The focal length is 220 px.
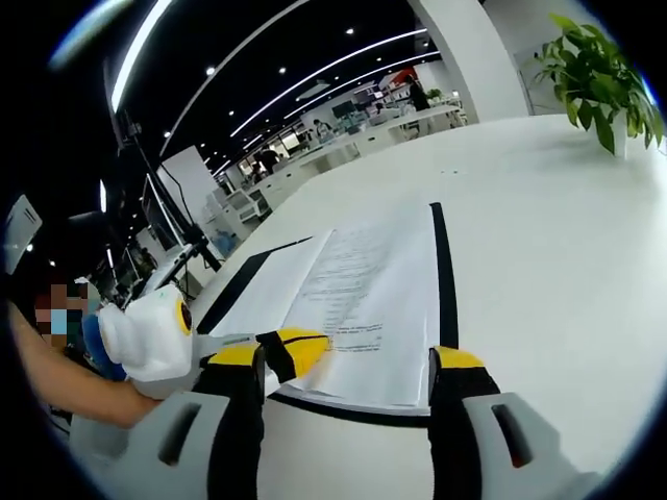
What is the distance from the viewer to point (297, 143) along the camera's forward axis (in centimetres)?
544.5

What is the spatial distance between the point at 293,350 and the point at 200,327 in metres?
0.35

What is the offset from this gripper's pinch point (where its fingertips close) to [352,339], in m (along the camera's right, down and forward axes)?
(0.005, 0.016, 0.067)

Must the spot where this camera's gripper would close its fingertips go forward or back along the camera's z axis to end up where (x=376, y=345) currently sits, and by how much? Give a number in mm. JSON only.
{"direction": "forward", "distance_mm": 49}

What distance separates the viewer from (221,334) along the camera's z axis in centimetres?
31.8

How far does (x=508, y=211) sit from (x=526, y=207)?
0.107 ft

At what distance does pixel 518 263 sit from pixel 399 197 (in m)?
0.29

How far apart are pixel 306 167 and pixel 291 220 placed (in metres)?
2.31

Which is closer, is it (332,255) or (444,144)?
(332,255)

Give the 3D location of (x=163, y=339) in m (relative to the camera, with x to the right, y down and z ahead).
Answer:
(-0.117, 0.055, 0.099)

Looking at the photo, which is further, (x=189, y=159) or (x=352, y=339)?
(x=189, y=159)

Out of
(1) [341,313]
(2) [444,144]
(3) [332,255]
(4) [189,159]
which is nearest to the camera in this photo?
(1) [341,313]

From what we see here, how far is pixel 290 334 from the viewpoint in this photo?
7.78 inches

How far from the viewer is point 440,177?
41.7 cm

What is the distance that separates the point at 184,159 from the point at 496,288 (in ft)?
17.08

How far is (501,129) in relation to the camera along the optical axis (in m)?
0.54

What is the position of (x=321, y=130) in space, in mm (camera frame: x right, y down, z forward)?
(-583, -3440, 5405)

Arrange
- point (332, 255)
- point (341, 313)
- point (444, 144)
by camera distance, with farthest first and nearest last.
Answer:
point (444, 144) → point (332, 255) → point (341, 313)

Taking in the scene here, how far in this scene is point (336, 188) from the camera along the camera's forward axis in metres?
0.73

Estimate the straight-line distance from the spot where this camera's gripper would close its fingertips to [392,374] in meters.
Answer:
0.05

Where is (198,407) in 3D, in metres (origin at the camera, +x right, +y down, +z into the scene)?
(-0.066, 0.071, 0.066)

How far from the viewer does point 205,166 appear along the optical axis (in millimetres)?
3909

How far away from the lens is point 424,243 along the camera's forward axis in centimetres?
26.2

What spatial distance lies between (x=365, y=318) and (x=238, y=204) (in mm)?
3471

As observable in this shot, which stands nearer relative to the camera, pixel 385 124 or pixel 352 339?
pixel 352 339

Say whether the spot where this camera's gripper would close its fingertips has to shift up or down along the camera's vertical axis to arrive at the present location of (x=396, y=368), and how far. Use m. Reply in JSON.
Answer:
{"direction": "down", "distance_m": 0.024}

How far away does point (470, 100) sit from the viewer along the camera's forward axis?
1741 mm
